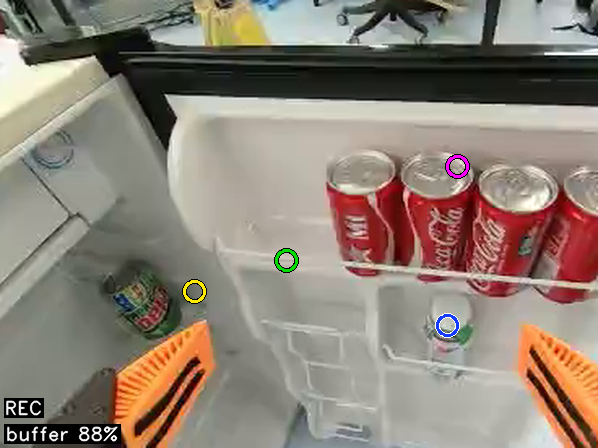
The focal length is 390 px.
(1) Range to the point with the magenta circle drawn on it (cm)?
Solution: 28.0 centimetres or so.
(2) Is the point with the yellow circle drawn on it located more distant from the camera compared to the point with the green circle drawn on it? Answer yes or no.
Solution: yes
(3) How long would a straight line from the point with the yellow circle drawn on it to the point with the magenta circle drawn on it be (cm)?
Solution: ~44.0 centimetres
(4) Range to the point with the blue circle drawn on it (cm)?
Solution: I'd say 37.6 centimetres.
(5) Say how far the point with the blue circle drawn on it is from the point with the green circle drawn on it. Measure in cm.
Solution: About 17.7 centimetres apart.
